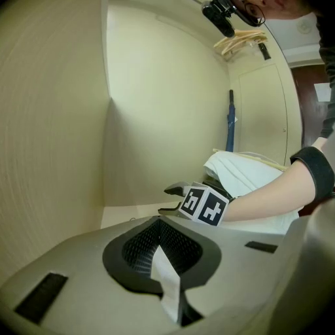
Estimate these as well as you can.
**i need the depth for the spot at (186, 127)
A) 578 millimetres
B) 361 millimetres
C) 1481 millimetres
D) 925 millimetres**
A

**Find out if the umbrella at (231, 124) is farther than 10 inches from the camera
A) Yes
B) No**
A

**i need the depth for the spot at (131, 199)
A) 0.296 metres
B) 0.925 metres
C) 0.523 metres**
C

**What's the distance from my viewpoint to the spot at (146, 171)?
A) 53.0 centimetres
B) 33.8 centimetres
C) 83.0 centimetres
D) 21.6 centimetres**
A

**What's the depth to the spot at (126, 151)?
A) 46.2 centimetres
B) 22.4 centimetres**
A

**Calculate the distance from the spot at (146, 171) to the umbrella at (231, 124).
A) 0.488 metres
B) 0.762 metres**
B

